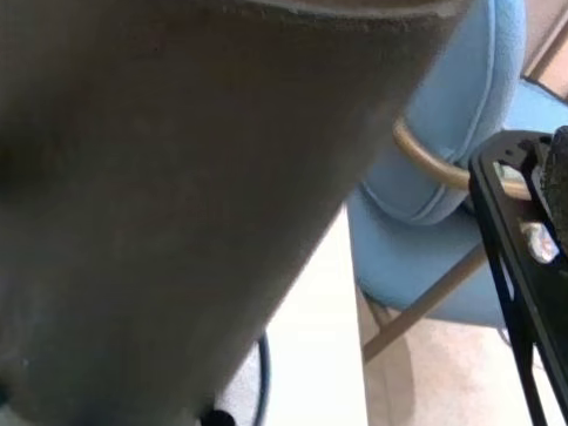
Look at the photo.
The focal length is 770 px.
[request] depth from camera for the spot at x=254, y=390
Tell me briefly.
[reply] Somewhere near 18.3 cm.
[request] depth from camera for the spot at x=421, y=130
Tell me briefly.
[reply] Somewhere near 74.9 cm.
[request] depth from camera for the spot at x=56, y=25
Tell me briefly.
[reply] Somewhere near 8.5 cm.
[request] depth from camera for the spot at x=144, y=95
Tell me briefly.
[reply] Somewhere near 8.7 cm.
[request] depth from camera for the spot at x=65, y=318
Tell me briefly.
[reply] Somewhere near 12.4 cm.
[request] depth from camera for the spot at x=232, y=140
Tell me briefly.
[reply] Somewhere near 9.2 cm.
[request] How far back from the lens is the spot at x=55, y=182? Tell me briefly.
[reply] About 10.2 cm.
